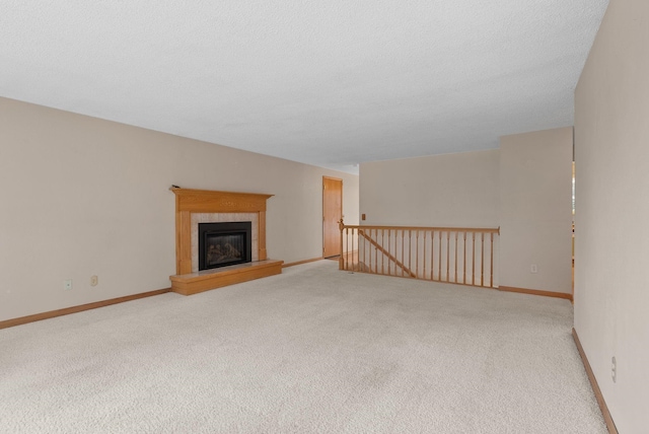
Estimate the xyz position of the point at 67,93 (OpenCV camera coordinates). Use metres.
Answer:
(-2.33, -1.12, 3.05)

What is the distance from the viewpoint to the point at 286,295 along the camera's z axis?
14.4ft

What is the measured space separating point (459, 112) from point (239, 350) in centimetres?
316

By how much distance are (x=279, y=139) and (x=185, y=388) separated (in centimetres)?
358

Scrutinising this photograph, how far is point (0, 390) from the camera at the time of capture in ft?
6.62

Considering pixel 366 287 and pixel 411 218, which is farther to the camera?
pixel 411 218

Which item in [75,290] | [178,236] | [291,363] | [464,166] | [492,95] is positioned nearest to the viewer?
[291,363]

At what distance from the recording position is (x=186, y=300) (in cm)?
415

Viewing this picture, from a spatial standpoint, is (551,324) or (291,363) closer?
(291,363)

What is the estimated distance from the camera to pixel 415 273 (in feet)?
21.6

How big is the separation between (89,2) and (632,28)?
8.24 ft

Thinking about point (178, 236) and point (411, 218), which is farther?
point (411, 218)

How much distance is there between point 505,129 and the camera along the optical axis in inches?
170

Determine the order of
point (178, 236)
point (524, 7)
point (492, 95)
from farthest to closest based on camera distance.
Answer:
point (178, 236) → point (492, 95) → point (524, 7)

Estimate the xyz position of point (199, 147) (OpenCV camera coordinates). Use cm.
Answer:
(-187, -104, 502)

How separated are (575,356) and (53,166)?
5.07 metres

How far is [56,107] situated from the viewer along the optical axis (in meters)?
3.51

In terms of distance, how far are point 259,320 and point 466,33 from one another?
2.92 m

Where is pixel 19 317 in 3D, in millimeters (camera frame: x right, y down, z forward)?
(-2985, 989, 3297)

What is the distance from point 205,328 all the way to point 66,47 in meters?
2.40

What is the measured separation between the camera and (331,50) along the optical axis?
2.22 m

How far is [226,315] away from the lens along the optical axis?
11.5 ft

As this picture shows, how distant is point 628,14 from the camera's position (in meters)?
1.44
